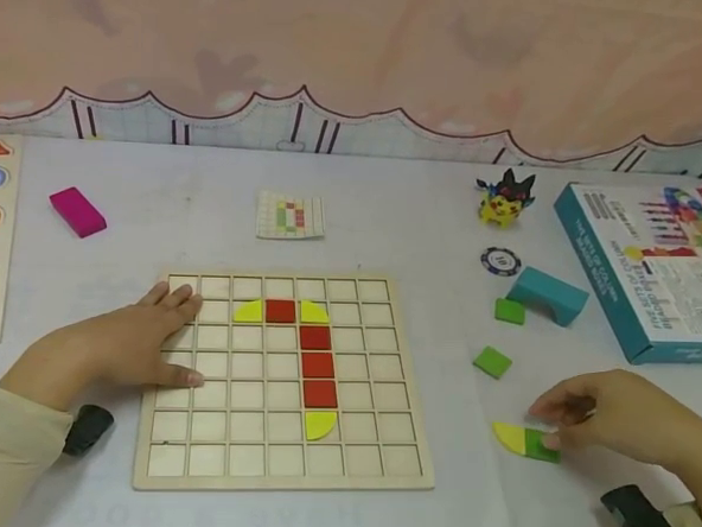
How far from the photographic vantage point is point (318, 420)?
1.446ft

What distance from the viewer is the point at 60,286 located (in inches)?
19.09

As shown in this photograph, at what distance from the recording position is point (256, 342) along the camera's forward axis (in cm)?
48.0

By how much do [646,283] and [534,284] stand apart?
100mm

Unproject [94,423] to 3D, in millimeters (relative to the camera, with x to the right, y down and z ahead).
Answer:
(-187, 128, 383)

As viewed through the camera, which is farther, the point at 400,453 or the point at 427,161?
the point at 427,161

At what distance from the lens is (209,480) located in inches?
15.37

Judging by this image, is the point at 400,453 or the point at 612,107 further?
the point at 612,107

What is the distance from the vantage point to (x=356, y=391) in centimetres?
46.4

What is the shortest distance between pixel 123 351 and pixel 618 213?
51.3 centimetres

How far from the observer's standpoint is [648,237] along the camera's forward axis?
24.07 inches

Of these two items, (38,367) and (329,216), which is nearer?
(38,367)

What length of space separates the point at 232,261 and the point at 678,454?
38.0 centimetres

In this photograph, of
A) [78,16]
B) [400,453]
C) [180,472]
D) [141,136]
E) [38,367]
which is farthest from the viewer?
[141,136]

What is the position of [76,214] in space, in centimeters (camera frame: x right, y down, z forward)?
(-26.6, -5.4, 52.6)

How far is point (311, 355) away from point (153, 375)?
0.138 metres

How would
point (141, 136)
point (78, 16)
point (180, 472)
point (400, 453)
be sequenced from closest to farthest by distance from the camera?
point (180, 472) → point (400, 453) → point (78, 16) → point (141, 136)

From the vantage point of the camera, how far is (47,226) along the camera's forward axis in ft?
1.725

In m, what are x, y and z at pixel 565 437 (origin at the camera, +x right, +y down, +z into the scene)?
(0.158, 0.144, 0.440)

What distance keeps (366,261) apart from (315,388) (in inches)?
6.52

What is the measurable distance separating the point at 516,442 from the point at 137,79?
1.679 feet

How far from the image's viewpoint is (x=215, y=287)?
51.0 centimetres

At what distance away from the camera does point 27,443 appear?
30.5 centimetres
